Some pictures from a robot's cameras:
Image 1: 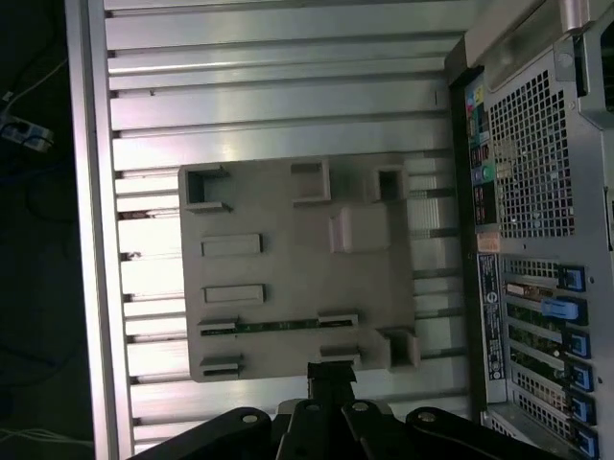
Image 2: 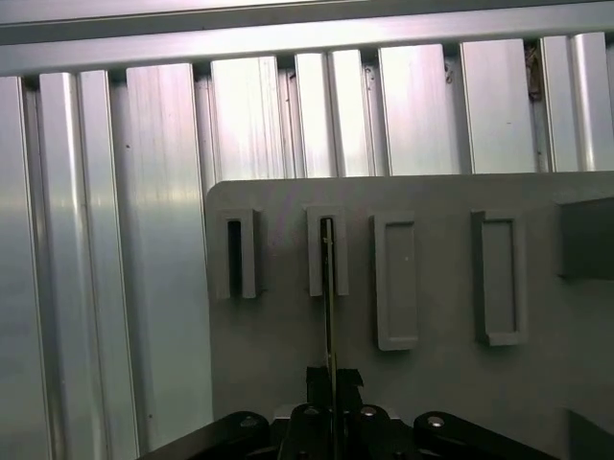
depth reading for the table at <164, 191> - 18 centimeters
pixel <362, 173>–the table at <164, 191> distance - 9 centimeters
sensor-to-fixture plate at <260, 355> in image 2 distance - 17 centimeters
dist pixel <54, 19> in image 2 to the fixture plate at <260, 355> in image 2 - 18 centimeters
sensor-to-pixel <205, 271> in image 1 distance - 36 centimeters
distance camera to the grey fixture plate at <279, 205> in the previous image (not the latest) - 36 centimeters
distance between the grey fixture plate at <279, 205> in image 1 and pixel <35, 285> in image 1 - 113 centimeters
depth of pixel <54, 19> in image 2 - 17 centimeters
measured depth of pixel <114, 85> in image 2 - 18 centimeters
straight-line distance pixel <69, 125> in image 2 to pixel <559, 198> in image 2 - 23 centimeters
